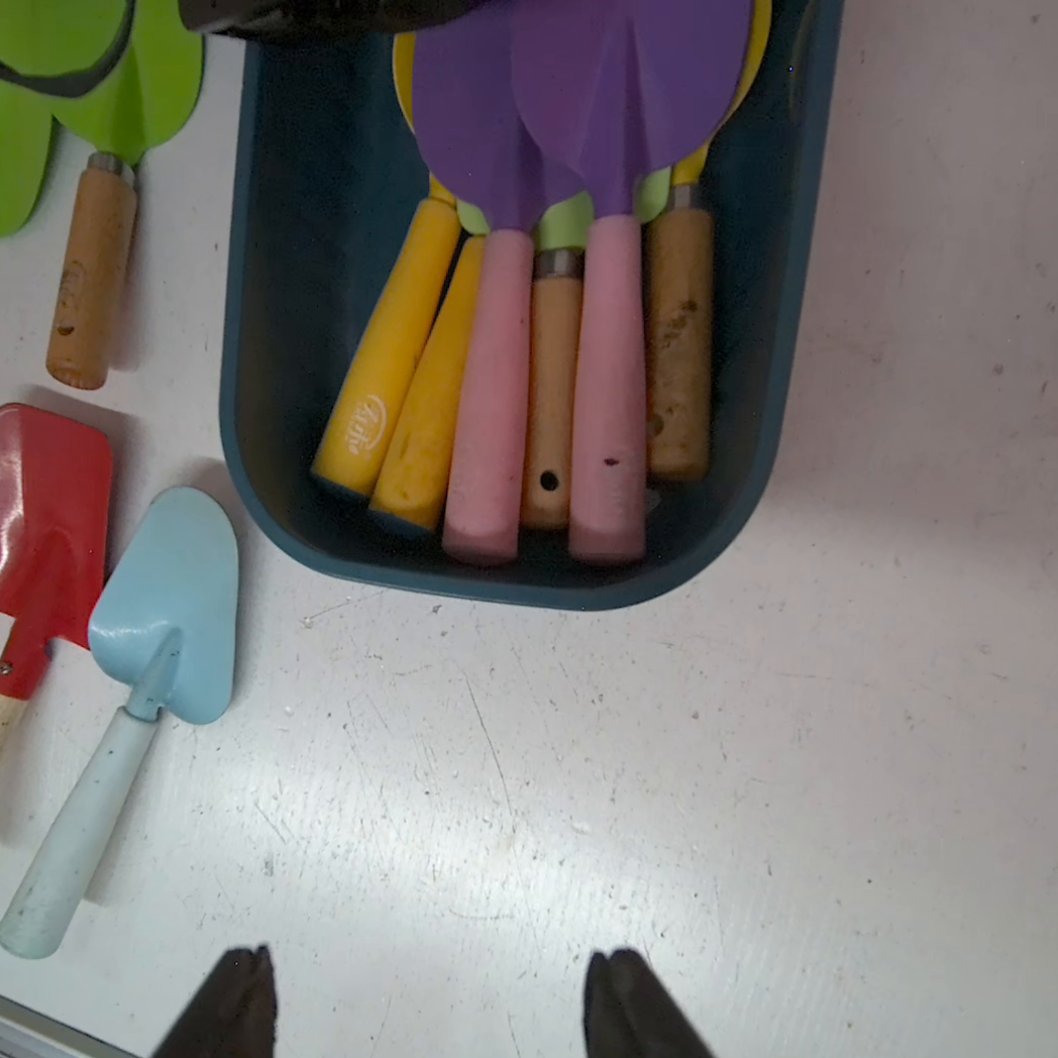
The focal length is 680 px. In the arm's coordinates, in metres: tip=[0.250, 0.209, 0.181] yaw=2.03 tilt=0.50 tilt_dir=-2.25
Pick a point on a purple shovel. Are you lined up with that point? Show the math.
Purple shovel: at (621, 69)
Going straight down, the gripper lands at: (547, 738)
Error right in the picture ≈ 0.025 m
Error up in the picture ≈ 0.204 m
Picture right, in the arm's axes = (cos(yaw), sin(yaw)) = (cos(2.03), sin(2.03)) = (-0.443, 0.896)
Picture up, in the arm's axes = (-sin(yaw), cos(yaw)) = (-0.896, -0.443)
Move = error right × picture right + error up × picture up = 0.025 × (-0.443, 0.896) + 0.204 × (-0.896, -0.443) = (-0.194, -0.068) m
Goal = tip + move = (0.250, 0.209) + (-0.194, -0.068) = (0.056, 0.141) m
Distance to move = √((-0.194)² + (-0.068)²) = 0.206 m
Lined up (within 0.02 m)? 0.206 ≥ 0.02, so no
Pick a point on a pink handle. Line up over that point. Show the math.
Pink handle: at (608, 414)
Going straight down, the gripper lands at: (547, 738)
Error right in the picture ≈ 0.022 m
Error up in the picture ≈ 0.106 m
Picture right, in the arm's axes = (cos(yaw), sin(yaw)) = (cos(2.03), sin(2.03)) = (-0.443, 0.896)
Picture up, in the arm's axes = (-sin(yaw), cos(yaw)) = (-0.896, -0.443)
Move = error right × picture right + error up × picture up = 0.022 × (-0.443, 0.896) + 0.106 × (-0.896, -0.443) = (-0.105, -0.027) m
Goal = tip + move = (0.250, 0.209) + (-0.105, -0.027) = (0.145, 0.182) m
Distance to move = √((-0.105)² + (-0.027)²) = 0.108 m
Already lined up (within 0.02 m)? 0.108 ≥ 0.02, so no
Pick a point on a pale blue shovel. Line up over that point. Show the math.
Pale blue shovel: at (164, 616)
Going straight down, the gripper lands at: (547, 738)
Error right in the picture ≈ -0.163 m
Error up in the picture ≈ 0.041 m
Picture right, in the arm's axes = (cos(yaw), sin(yaw)) = (cos(2.03), sin(2.03)) = (-0.443, 0.896)
Picture up, in the arm's axes = (-sin(yaw), cos(yaw)) = (-0.896, -0.443)
Move = error right × picture right + error up × picture up = -0.163 × (-0.443, 0.896) + 0.041 × (-0.896, -0.443) = (0.035, -0.164) m
Goal = tip + move = (0.250, 0.209) + (0.035, -0.164) = (0.285, 0.045) m
Distance to move = √(0.035² + (-0.164)²) = 0.168 m
Already lined up (within 0.02 m)? 0.168 ≥ 0.02, so no
